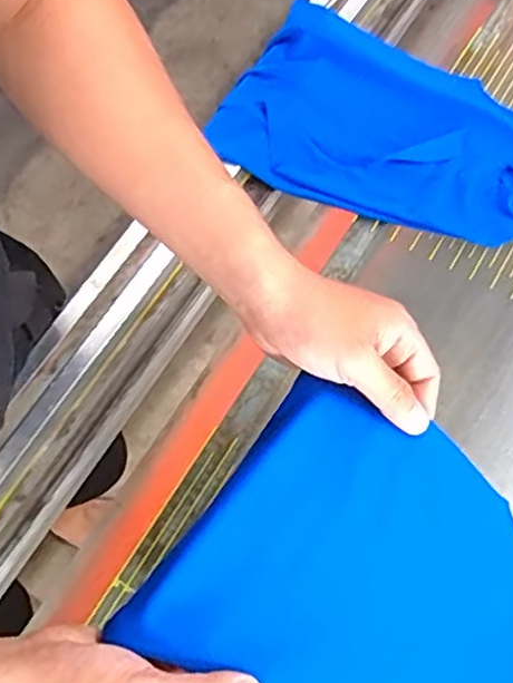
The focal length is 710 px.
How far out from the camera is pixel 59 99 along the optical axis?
16.46 inches

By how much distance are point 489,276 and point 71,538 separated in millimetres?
913

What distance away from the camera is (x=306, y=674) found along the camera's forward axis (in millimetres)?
415

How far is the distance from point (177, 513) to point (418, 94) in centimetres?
45.5

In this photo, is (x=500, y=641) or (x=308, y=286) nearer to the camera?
(x=308, y=286)

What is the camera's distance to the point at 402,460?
1.437 feet

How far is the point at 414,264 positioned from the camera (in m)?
0.637

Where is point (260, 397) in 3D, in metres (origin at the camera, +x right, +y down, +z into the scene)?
(0.004, 0.047, 0.611)

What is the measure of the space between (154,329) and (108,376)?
0.056 metres

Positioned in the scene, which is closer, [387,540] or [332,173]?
[387,540]

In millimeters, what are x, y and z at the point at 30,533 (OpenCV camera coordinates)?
(-178, 151, 577)

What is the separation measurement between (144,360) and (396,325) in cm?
26.3

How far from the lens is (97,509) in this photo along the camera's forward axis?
50.06 inches

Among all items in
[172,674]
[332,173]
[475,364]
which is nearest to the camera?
[172,674]

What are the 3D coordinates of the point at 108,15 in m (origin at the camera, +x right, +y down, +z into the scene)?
(-0.084, -0.187, 0.411)

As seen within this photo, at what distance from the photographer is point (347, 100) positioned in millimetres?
682

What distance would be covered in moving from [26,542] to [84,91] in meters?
0.357

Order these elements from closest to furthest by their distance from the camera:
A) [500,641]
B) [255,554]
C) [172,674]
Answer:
[172,674], [255,554], [500,641]

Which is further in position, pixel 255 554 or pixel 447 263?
pixel 447 263

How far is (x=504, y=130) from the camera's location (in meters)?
0.682

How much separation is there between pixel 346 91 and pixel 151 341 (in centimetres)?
30.5

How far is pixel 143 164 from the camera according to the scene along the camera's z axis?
419 millimetres

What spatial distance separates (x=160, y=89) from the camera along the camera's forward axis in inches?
16.58
